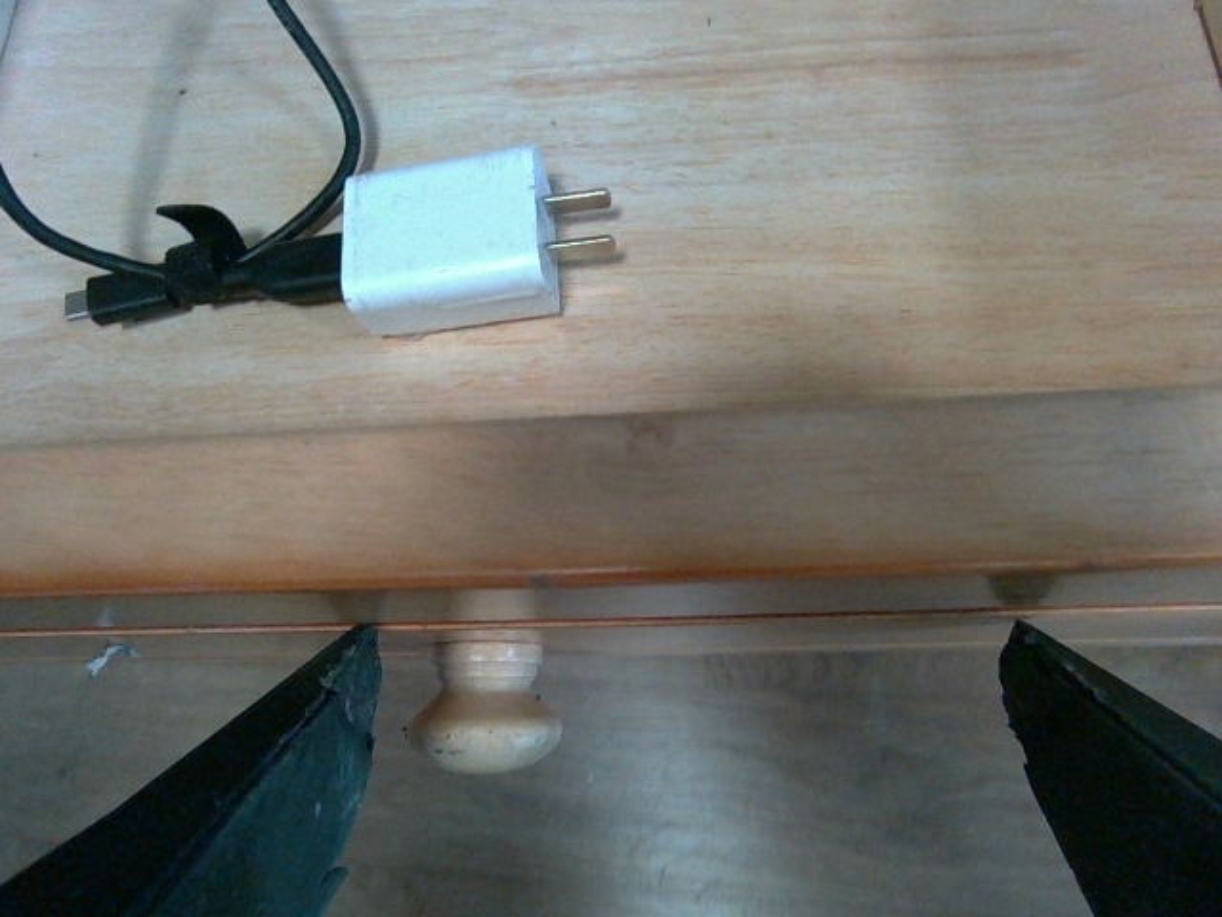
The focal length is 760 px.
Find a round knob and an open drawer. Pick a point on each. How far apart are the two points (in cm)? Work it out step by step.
Round knob: pixel (485, 709), depth ≈ 9.8 cm
Open drawer: pixel (860, 153), depth ≈ 17.2 cm
Offset in the image plane ≈ 12.6 cm
Depth offset = 17.2 - 9.8 = 7.4 cm
Straight-line distance = sqrt(offset in the image plane^2 + depth offset^2) = sqrt(12.6^2 + 7.4^2) = 14.6 cm
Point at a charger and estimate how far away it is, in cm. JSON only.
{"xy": [447, 243], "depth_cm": 14.5}
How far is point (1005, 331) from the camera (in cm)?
15.7
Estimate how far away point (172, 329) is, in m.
0.175
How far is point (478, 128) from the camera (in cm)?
18.3
